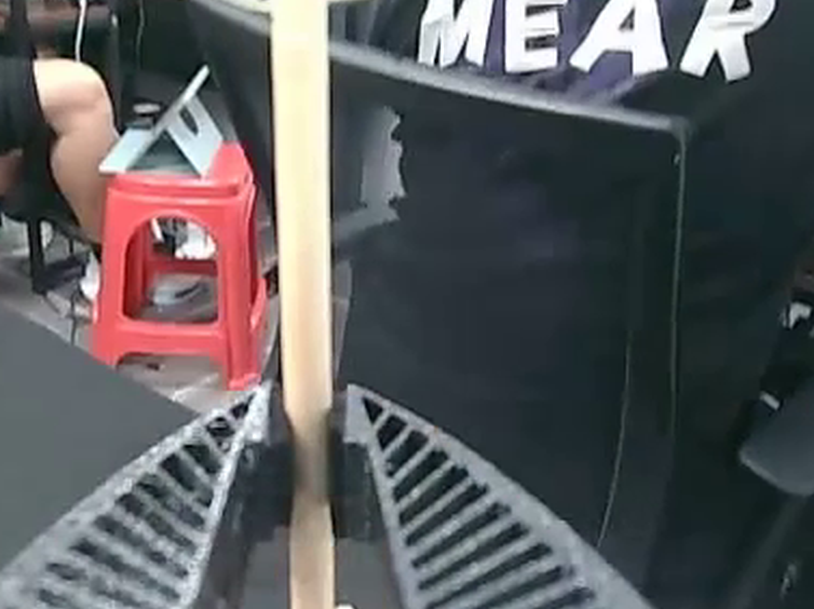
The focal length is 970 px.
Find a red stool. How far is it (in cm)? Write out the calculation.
Pixel: (216, 204)
Endpoints: (105, 252), (258, 269)
Apparent size = sqrt((258 - 105)^2 + (269 - 252)^2) = 154 px
Physical size ≈ 28.1 cm
Depth = focal length * physical size / apparent size = 970 * 28.1 / 154 = 177.0 cm
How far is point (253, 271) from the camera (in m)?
1.690
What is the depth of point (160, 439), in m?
0.555
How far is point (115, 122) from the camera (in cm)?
191.2
